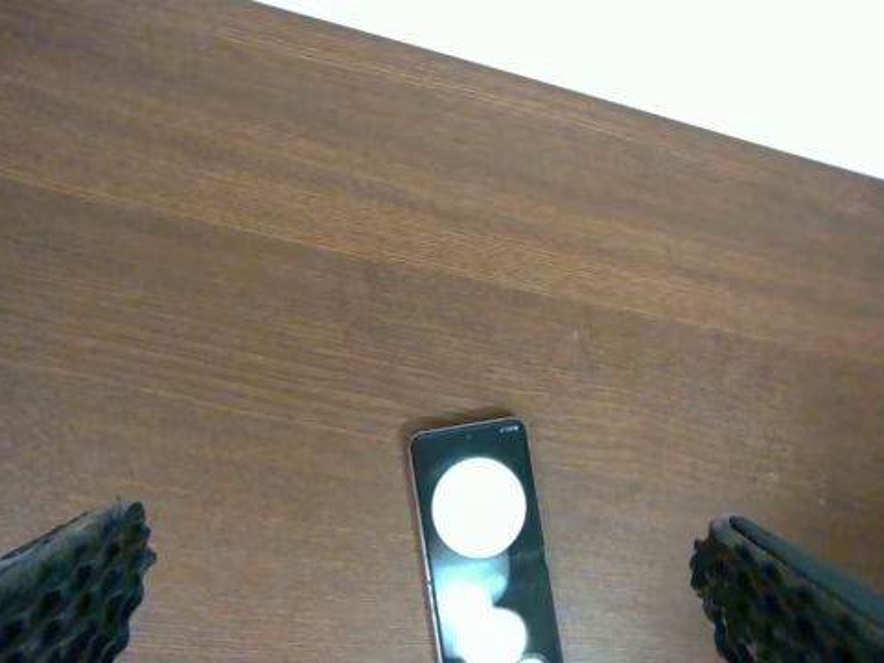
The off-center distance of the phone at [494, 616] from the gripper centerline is 34 millimeters right.
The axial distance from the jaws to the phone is 165 millimeters.
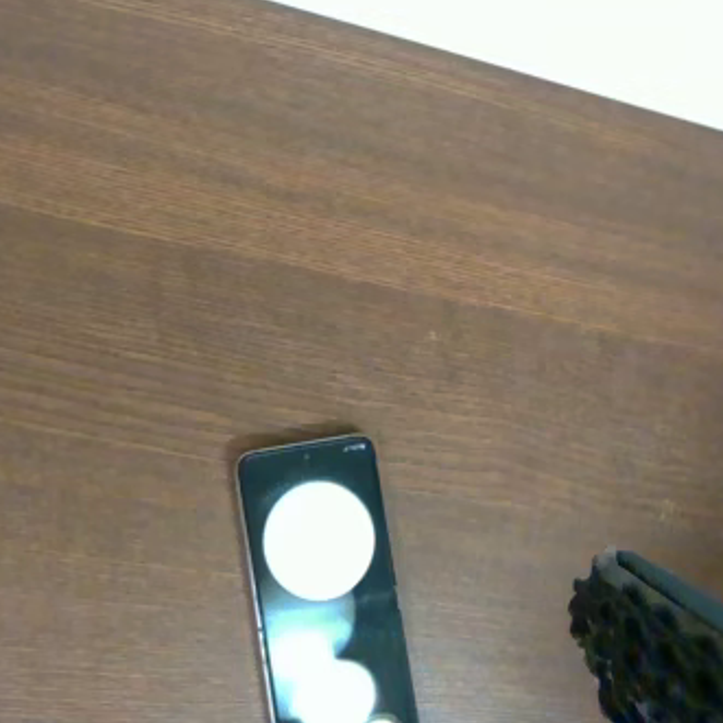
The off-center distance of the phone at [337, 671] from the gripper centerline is 34 millimeters right.
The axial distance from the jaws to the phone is 164 millimeters.
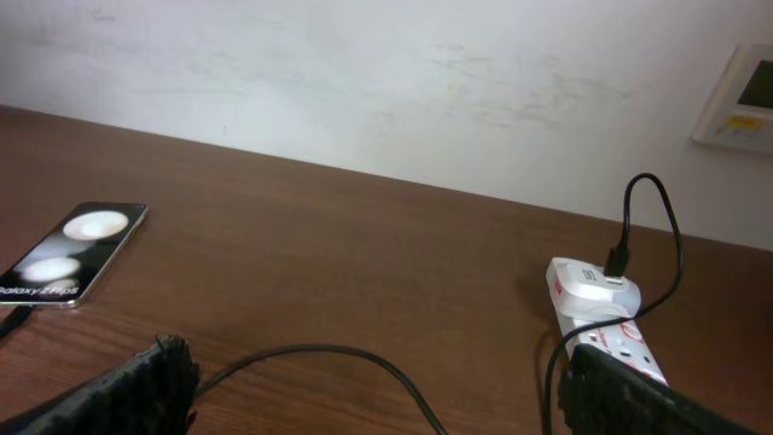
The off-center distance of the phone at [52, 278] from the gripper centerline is 285 millimeters left.
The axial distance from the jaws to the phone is 207 millimeters.
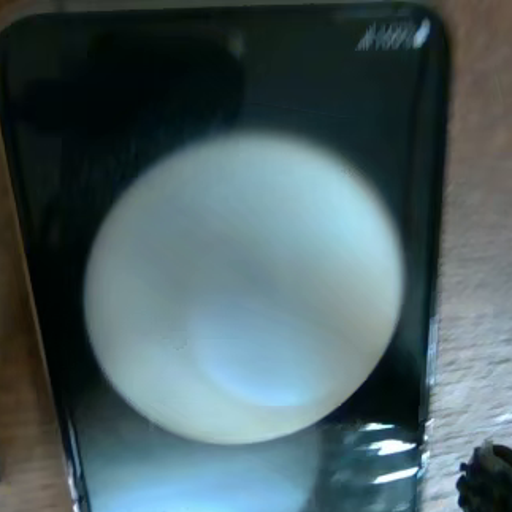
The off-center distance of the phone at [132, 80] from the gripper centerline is 17 millimeters left.
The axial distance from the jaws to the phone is 18 millimeters.
